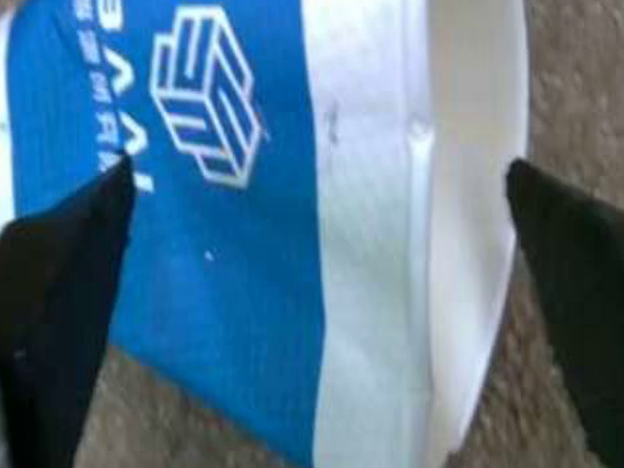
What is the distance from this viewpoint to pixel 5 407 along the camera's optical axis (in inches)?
3.21

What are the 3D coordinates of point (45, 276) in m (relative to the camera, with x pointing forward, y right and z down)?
(0.092, -0.039, 0.005)

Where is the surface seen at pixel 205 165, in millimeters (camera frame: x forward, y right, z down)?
(139, -24, -11)

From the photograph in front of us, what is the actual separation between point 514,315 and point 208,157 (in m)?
0.09

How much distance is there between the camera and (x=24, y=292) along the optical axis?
0.292 ft

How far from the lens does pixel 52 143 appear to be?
15.6 centimetres

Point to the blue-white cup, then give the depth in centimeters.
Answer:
(255, 196), 13.5 centimeters

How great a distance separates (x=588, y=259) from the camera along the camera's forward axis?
0.348 ft

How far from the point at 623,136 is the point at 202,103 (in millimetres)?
115

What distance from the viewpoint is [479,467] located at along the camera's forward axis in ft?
0.55

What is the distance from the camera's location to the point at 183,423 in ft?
0.64

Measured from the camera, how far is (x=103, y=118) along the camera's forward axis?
150mm

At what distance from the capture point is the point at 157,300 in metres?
0.16

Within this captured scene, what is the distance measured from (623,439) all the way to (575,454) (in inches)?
2.64

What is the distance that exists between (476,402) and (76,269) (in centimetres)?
10.8
